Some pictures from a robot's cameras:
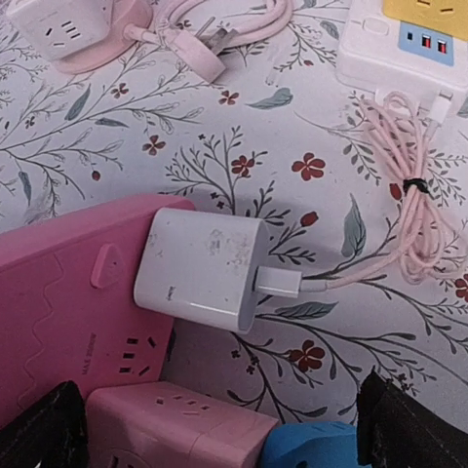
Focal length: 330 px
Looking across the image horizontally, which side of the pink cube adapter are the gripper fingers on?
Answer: Right
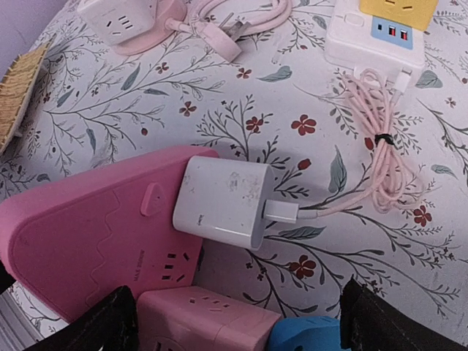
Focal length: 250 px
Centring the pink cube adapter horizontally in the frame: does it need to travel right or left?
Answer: Right
